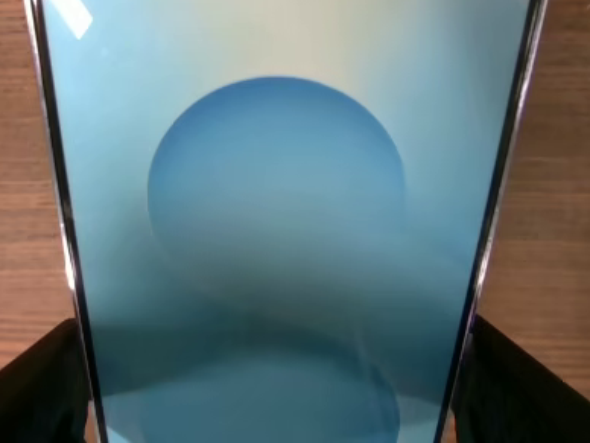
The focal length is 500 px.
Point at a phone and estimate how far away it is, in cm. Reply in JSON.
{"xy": [286, 38], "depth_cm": 7.3}
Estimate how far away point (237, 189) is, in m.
0.08
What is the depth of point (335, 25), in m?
0.07
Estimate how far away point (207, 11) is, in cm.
7.2
